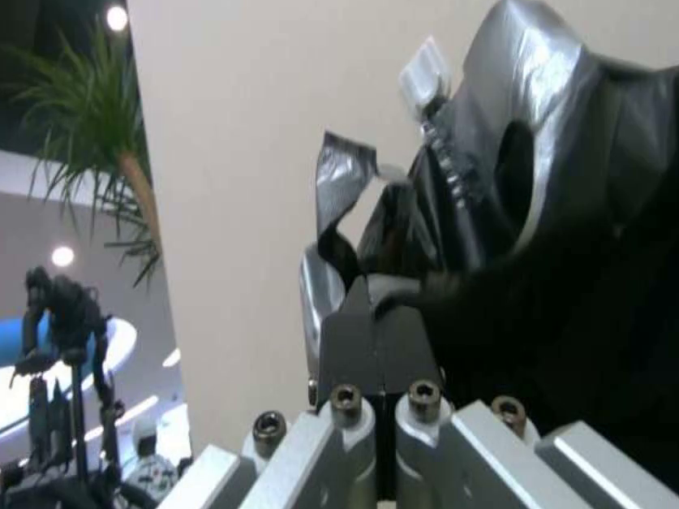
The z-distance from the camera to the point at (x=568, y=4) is 28 cm.
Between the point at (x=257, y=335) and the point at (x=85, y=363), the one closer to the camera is the point at (x=257, y=335).
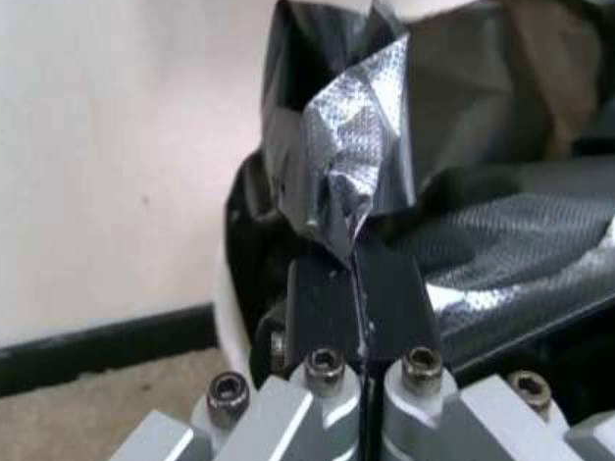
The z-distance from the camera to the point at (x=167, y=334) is 56 cm.
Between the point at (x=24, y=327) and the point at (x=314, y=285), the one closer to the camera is the point at (x=314, y=285).
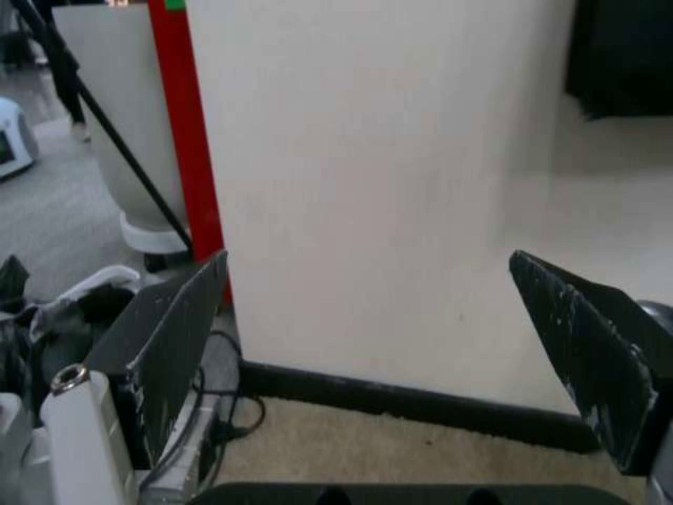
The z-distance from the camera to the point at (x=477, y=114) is 38 cm.
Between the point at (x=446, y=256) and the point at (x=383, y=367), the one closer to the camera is the point at (x=446, y=256).
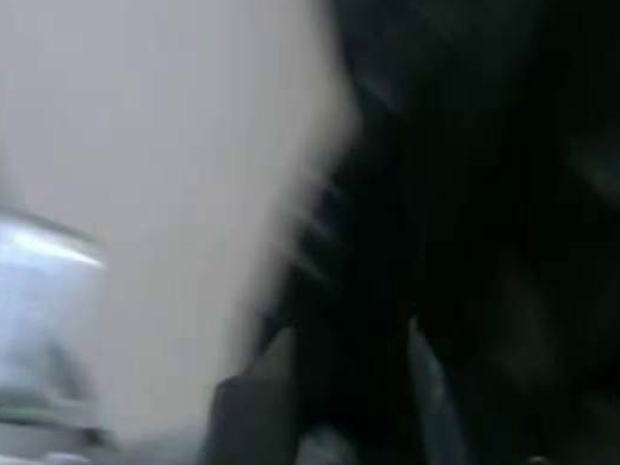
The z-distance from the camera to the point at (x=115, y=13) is 48 cm.
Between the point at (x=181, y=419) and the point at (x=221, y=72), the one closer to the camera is the point at (x=221, y=72).
